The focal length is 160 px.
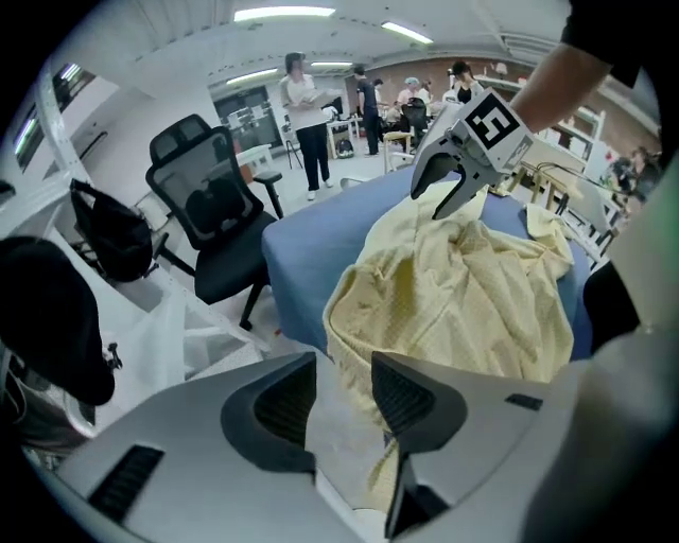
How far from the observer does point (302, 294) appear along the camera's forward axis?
21.8 cm

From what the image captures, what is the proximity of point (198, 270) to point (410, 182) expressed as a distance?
94.2 cm

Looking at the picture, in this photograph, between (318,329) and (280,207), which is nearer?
(318,329)

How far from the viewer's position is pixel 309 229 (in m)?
0.310

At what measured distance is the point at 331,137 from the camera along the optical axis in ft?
8.920

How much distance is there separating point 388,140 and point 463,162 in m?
1.148

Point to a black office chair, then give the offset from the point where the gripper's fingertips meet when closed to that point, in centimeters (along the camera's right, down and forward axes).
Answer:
(207,213), offset (-76.1, -39.4, 60.0)

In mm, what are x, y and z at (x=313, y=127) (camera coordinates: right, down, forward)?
(-348, -1807, 1544)

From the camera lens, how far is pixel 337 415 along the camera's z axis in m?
0.574

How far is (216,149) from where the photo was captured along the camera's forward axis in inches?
23.33

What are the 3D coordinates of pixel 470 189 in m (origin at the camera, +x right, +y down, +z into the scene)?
(0.181, -0.120, 0.174)

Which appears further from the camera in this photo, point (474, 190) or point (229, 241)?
point (229, 241)

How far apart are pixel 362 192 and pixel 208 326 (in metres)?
0.708

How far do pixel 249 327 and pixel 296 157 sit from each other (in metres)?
3.577

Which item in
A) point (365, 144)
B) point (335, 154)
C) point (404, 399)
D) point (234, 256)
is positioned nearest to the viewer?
point (404, 399)

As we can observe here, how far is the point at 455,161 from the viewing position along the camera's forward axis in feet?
0.593

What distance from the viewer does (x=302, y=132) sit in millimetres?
1532

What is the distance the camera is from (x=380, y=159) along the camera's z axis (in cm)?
266.6
